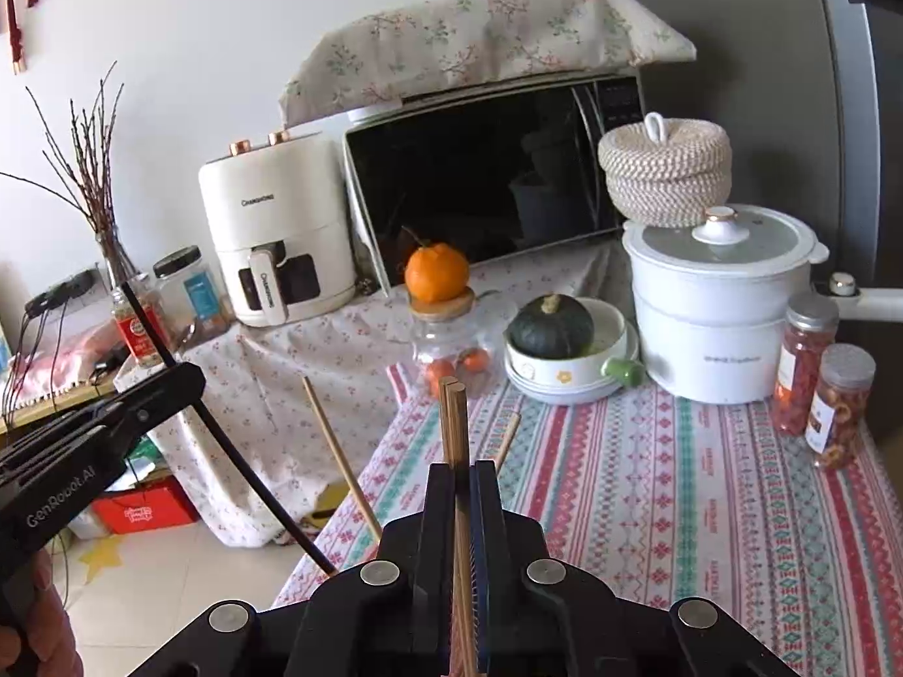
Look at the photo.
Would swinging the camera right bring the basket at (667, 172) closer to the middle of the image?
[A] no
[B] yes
B
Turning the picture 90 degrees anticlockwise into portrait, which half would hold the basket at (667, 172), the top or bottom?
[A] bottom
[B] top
B
